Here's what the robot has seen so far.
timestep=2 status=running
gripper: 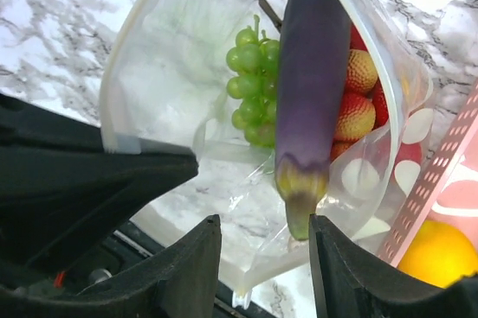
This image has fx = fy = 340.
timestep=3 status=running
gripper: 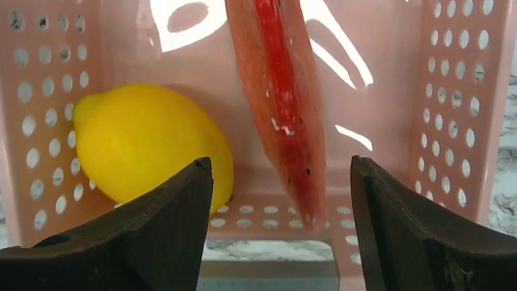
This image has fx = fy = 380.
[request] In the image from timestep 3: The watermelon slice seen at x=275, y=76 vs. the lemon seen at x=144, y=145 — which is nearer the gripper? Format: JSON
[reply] {"estimate": "watermelon slice"}
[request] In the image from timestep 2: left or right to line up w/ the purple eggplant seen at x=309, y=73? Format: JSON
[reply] {"estimate": "right"}
